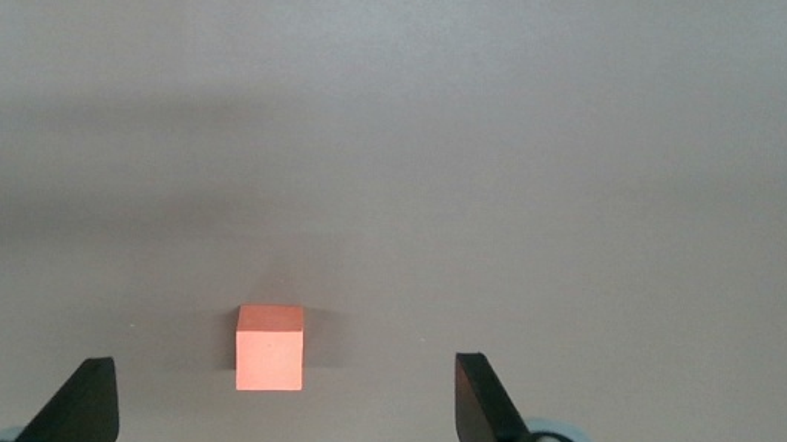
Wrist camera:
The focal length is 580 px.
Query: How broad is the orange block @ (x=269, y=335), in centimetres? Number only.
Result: 6.0
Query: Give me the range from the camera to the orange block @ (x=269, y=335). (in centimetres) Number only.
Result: 53.0
